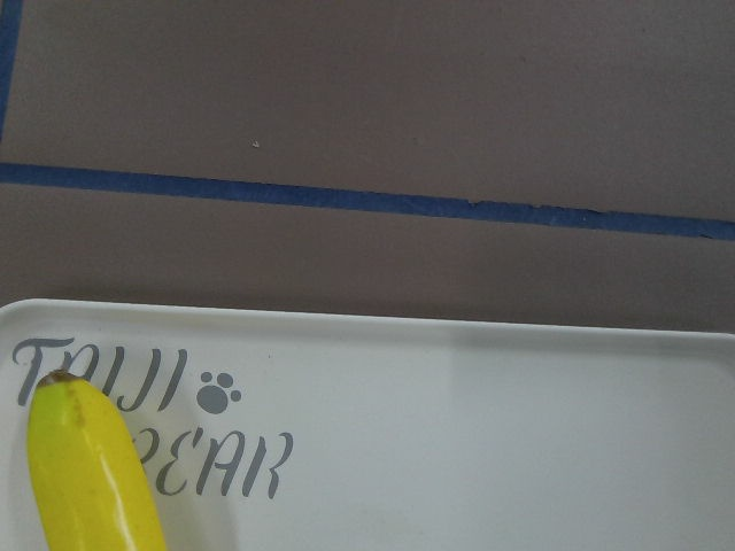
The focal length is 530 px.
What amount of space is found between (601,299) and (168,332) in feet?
0.68

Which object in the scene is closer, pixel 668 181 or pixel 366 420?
pixel 366 420

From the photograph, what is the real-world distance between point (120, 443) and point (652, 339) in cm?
24.3

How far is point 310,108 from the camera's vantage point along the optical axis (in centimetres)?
26.6

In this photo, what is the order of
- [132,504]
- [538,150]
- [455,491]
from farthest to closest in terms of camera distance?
[538,150]
[455,491]
[132,504]

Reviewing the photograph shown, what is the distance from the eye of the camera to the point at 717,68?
0.28 meters

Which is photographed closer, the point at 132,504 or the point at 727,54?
the point at 132,504

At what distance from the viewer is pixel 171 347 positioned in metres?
0.25

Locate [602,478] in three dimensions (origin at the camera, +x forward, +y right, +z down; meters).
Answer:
(0.250, 0.110, 0.094)

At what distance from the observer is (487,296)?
0.26 metres

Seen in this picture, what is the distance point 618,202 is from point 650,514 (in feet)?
0.49

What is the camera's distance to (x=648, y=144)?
0.27 m

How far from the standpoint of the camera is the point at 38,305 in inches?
9.44

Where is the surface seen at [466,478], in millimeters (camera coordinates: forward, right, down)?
(247, 46, 92)

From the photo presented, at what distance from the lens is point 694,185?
0.27m

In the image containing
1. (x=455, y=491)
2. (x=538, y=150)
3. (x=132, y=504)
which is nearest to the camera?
(x=132, y=504)

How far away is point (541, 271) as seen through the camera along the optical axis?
262 mm

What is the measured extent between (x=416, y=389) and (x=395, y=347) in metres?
0.02

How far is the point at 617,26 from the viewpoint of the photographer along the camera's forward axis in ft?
0.92

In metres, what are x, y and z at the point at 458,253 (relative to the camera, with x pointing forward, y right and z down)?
(0.261, 0.044, -0.012)

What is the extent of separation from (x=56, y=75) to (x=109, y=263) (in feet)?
0.32

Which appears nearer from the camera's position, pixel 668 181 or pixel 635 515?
pixel 635 515

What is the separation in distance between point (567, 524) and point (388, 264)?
146mm
